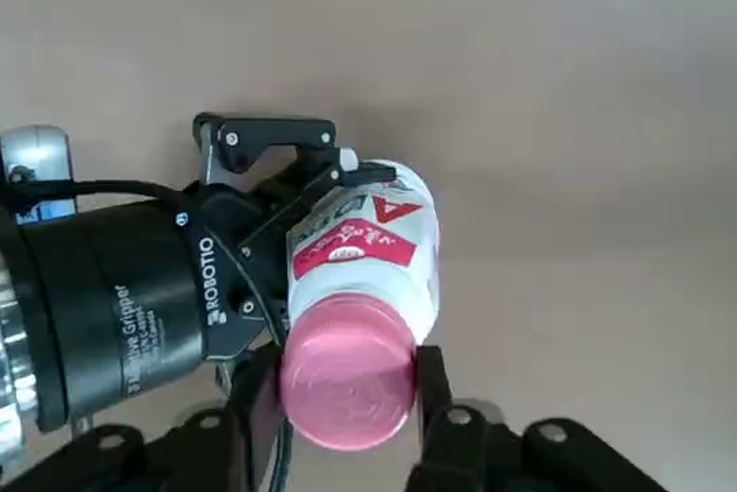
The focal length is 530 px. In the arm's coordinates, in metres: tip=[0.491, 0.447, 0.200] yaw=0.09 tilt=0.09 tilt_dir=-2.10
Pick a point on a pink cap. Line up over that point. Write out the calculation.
Pink cap: at (348, 382)
Going straight down, the gripper lands at: (351, 366)
Error right in the picture ≈ 0.000 m
Error up in the picture ≈ 0.004 m
Picture right, in the arm's axes = (cos(yaw), sin(yaw)) = (cos(0.09), sin(0.09)) = (0.996, 0.090)
Picture up, in the arm's axes = (-sin(yaw), cos(yaw)) = (-0.090, 0.996)
Move = error right * picture right + error up * picture up = 0.000 * (0.996, 0.090) + 0.004 * (-0.090, 0.996) = (0.000, 0.004) m
Target = tip + move = (0.491, 0.447) + (0.000, 0.004) = (0.491, 0.451) m
Distance to move = sqrt(0.000^2 + 0.004^2) = 0.004 m
Lined up already (within 0.02 m)? 0.004 < 0.02, so yes
